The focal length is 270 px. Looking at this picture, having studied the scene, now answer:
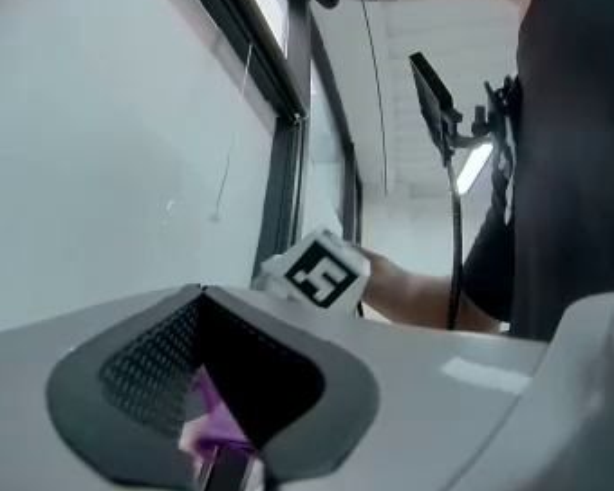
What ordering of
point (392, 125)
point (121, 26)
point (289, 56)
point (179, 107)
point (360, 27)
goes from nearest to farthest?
point (121, 26)
point (179, 107)
point (289, 56)
point (360, 27)
point (392, 125)

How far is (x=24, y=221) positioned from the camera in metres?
0.20

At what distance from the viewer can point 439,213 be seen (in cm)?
349.0

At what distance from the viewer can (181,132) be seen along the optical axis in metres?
0.44

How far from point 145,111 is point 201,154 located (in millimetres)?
175

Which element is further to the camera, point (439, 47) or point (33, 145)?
point (439, 47)

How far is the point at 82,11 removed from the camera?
0.19 metres

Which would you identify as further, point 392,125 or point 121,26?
point 392,125

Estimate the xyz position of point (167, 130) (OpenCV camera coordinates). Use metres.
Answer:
(-0.240, -0.197, 0.405)

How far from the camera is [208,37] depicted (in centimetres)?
47.0

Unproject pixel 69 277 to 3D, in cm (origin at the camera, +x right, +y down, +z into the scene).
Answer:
(-29.2, 6.3, 27.2)

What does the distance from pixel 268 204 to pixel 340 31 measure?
1334 mm

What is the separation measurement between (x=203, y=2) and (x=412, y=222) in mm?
3406

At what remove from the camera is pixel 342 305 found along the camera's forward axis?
27.7cm

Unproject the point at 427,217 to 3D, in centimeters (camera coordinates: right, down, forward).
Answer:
(146.7, -28.3, 348.5)

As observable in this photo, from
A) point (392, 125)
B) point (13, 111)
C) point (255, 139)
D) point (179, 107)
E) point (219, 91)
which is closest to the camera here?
point (13, 111)

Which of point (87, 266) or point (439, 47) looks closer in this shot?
point (87, 266)

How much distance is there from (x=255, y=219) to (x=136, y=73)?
54.7cm

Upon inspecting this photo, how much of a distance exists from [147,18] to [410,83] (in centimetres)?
217.4

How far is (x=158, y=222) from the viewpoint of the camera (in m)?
0.42

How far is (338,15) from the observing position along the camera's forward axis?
1.29 metres

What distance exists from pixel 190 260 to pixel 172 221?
104 mm

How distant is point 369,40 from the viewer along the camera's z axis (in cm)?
148.9
